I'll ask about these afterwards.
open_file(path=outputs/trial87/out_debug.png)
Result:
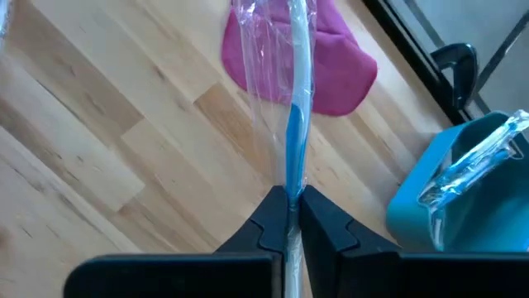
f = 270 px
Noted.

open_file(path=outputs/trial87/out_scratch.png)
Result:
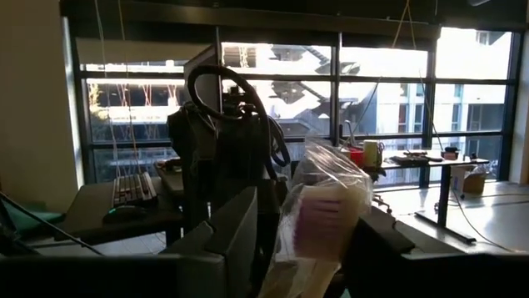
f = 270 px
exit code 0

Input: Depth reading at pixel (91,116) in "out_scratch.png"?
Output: Roughly 324 cm
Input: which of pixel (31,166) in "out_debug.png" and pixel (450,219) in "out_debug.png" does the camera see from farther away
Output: Pixel (450,219) in "out_debug.png"
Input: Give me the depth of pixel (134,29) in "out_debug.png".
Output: Roughly 26 cm
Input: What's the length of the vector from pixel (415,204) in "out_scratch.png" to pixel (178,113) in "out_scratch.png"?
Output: Roughly 360 cm
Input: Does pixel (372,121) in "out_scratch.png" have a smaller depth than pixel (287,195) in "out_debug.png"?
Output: No
